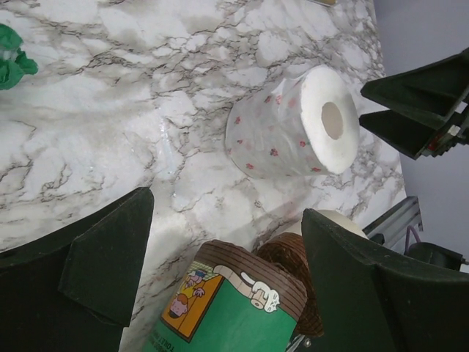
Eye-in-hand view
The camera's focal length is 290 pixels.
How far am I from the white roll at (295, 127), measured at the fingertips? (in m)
Measured at the fingertips, my distance to the white roll at (295, 127) is 0.150 m.
